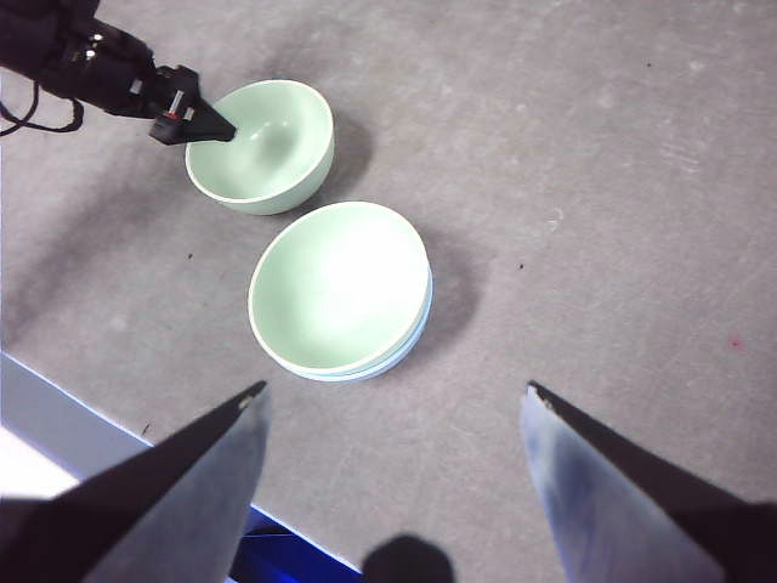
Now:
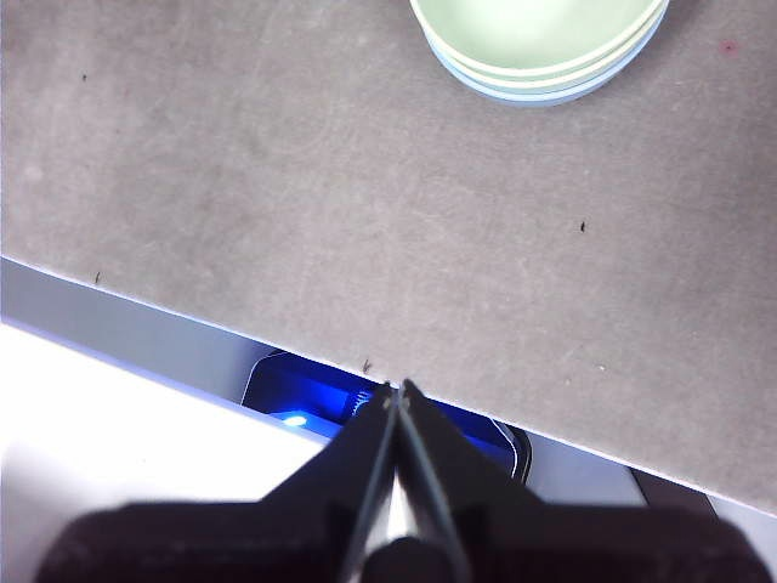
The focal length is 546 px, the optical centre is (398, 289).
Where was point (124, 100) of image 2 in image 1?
[219, 281]
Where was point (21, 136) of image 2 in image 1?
[118, 291]
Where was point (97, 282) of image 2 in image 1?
[144, 434]
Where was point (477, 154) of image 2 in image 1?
[516, 387]
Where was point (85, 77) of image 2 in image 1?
[191, 255]
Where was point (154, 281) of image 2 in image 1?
hidden
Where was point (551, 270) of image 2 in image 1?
hidden
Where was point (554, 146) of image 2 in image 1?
[584, 394]
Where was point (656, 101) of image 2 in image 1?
[674, 374]
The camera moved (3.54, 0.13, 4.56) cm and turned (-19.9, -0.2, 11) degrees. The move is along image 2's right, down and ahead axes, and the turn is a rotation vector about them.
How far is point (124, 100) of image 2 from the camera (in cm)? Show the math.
In image 1: (219, 281)
Lens distortion: small
Corrected for the turn = (219, 281) rotated by (19.9, 0.2, -11) degrees = (194, 121)
Disparity in x = 194 - 124 = 70 px
Pixels from centre = 194 - 398 = -204 px
Depth = (focal length * move right - pixels from centre * move ahead) / disparity = (546 * 3.54 - (-204) * 4.56) / 70 = (1932.84 - (-930.24)) / 70 = 2863.08 / 70 = 40.9 cm
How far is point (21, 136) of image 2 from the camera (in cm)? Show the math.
In image 1: (118, 291)
Lens distortion: small
Corrected for the turn = (118, 291) rotated by (19.9, 0.2, -11) degrees = (95, 153)
Disparity in x = 95 - 21 = 74 px
Pixels from centre = 95 - 398 = -303 px
Depth = (focal length * move right - pixels from centre * move ahead) / disparity = (546 * 3.54 - (-303) * 4.56) / 74 = (1932.84 - (-1381.68)) / 74 = 3314.52 / 74 = 44.8 cm
